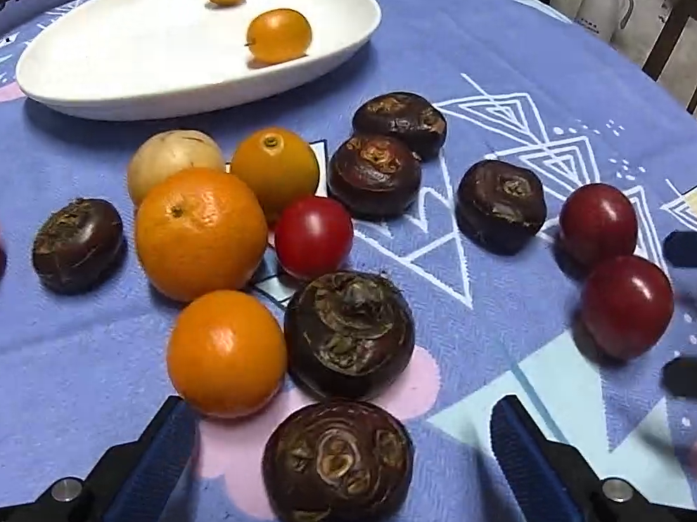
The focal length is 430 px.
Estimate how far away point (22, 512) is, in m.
0.061
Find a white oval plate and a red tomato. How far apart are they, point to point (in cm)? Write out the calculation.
White oval plate: pixel (146, 50), depth ≈ 25.3 cm
Red tomato: pixel (314, 228), depth ≈ 14.5 cm
Difference across the image ≈ 19.9 cm
Depth difference = 25.3 - 14.5 = 10.8 cm
Distance = √(difference across the image² + depth difference²) = √(19.9² + 10.8²) = 22.6 cm
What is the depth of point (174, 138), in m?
0.157
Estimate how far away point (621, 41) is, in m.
1.060
